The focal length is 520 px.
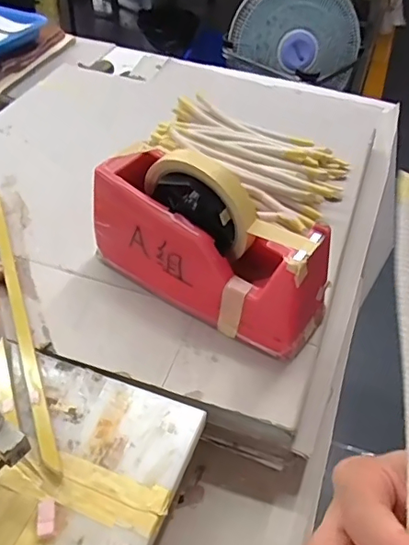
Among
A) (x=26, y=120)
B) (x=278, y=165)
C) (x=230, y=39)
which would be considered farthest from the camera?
(x=230, y=39)

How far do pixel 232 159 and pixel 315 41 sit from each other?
3.819 feet

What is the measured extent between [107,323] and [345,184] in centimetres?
30.3

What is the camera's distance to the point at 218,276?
39.4 centimetres

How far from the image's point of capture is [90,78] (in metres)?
0.710

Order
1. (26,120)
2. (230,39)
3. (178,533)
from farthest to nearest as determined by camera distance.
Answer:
1. (230,39)
2. (26,120)
3. (178,533)

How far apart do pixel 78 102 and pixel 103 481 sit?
0.501 m

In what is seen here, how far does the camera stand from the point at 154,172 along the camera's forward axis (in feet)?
1.329

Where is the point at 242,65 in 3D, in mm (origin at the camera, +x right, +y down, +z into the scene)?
(116, -632, 1593)

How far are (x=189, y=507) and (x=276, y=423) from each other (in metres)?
0.096

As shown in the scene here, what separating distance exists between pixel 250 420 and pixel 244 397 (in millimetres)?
17

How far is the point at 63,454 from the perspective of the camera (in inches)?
13.69

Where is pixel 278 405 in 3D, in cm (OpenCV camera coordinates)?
(5.5, 9.9, 37.9)

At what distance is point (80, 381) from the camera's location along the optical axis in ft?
1.276

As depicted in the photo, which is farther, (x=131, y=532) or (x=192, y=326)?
(x=192, y=326)

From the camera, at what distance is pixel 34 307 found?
435 millimetres

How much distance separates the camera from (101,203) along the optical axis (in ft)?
1.401

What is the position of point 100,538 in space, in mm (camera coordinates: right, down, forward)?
(-63, 162, 313)

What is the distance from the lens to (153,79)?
73.7cm

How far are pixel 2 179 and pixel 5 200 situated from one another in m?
0.039

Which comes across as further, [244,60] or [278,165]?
[244,60]

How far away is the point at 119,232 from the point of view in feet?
1.407

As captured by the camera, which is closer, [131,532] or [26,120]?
[131,532]
